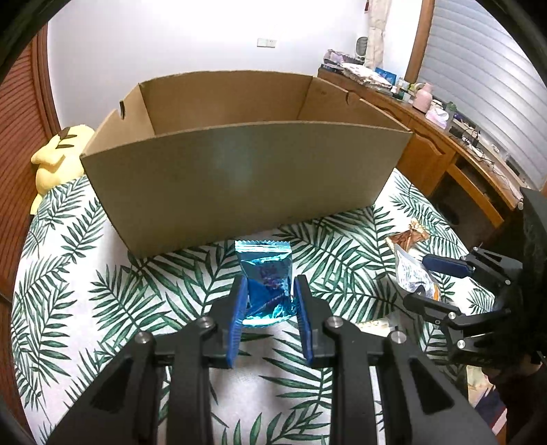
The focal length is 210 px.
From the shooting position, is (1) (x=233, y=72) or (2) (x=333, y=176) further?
(1) (x=233, y=72)

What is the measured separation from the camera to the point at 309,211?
226 mm

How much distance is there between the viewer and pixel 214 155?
0.13m

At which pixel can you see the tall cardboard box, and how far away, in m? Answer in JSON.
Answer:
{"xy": [239, 170], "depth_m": 0.146}

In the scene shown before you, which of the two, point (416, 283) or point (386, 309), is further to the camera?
point (386, 309)

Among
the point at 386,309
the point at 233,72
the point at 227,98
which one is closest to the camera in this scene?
the point at 386,309

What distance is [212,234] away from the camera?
19.3 centimetres

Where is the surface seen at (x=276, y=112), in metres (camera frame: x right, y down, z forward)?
(0.006, -0.202, 0.352)

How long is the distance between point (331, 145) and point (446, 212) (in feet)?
5.19

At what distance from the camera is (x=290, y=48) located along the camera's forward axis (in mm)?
1463

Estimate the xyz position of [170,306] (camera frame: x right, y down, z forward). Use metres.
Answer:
(-0.088, 0.071, 0.155)

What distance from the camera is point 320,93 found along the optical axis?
1.016ft

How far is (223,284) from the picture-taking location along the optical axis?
0.581ft

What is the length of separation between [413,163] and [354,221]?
128.4 cm

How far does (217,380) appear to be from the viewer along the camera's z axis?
12.2cm

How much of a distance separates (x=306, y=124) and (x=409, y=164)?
1.42 metres

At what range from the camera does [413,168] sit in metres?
1.16

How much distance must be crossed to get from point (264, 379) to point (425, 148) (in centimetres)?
144.1
